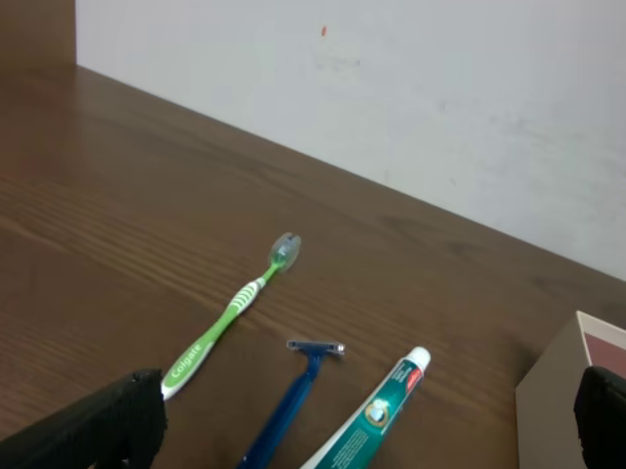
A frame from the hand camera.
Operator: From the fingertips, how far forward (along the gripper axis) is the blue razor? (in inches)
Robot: 7.3
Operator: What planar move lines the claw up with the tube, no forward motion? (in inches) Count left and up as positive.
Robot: 0.5, -5.9
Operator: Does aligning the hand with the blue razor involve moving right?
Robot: No
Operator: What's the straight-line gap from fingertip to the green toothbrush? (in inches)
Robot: 12.3
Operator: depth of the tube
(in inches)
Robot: 9.8
